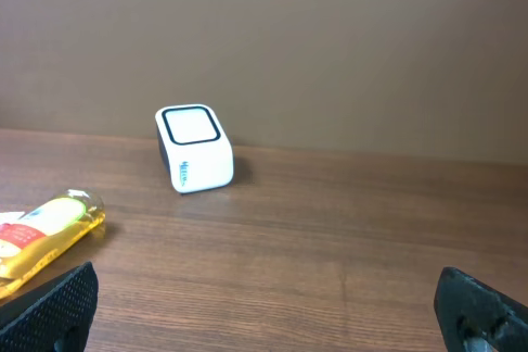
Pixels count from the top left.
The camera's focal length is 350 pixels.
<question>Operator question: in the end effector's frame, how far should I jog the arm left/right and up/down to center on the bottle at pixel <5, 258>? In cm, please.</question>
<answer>left by 22.8 cm, down by 13.6 cm</answer>
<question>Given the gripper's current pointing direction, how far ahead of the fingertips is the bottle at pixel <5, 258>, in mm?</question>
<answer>~165 mm</answer>
